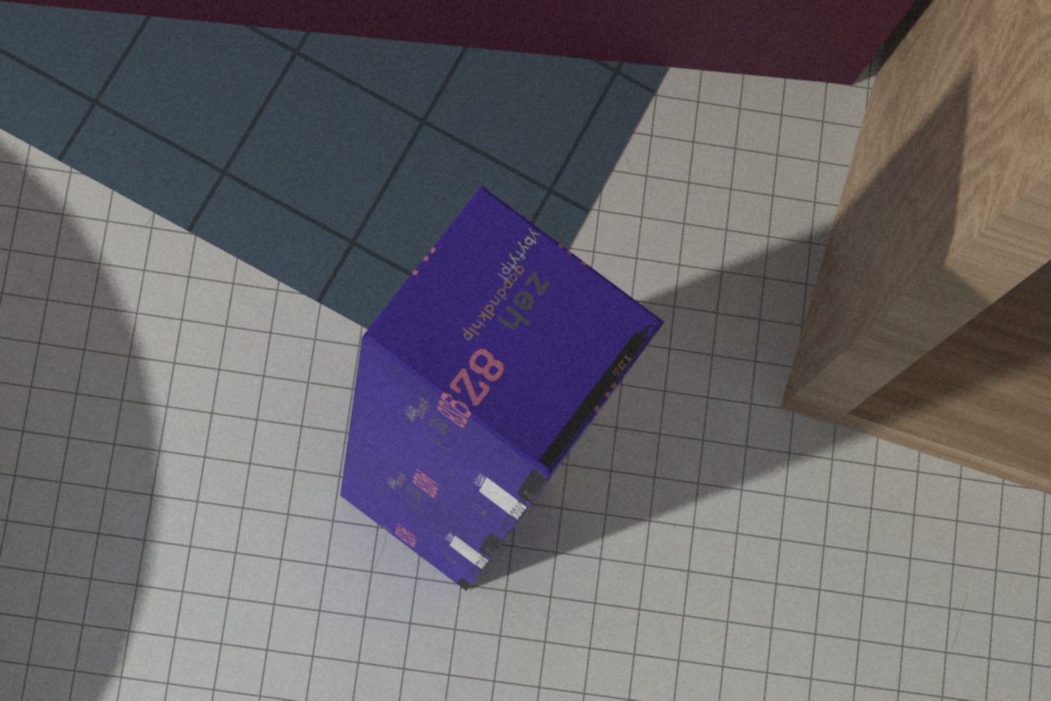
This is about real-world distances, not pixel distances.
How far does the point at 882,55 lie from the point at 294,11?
0.171 m

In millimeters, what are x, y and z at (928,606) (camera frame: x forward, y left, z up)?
(602, -111, -71)

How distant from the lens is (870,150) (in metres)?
0.599

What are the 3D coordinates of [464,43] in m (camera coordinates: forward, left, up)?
(0.619, 0.017, 0.087)

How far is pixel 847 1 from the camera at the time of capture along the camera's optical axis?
0.571m

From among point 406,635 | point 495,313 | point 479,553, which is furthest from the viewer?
point 406,635

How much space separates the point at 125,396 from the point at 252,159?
2.97 inches

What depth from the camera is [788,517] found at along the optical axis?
60.3cm

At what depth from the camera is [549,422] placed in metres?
0.401

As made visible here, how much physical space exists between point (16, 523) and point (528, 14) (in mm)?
195

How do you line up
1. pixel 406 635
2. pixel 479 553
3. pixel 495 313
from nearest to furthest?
pixel 495 313, pixel 479 553, pixel 406 635

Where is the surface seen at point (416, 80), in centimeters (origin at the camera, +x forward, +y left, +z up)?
(61.9, 3.1, 7.7)

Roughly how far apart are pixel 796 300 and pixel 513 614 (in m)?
0.120

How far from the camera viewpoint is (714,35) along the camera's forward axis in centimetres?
60.1

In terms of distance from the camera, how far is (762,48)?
0.608 meters

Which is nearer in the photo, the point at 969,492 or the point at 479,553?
the point at 479,553

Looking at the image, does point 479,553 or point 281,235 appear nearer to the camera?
point 479,553

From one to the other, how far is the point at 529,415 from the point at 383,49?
0.243 m

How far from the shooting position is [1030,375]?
60.3cm

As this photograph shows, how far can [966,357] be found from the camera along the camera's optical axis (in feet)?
1.976

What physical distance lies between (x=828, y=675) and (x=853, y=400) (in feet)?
0.253

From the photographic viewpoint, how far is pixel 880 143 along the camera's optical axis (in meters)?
0.586
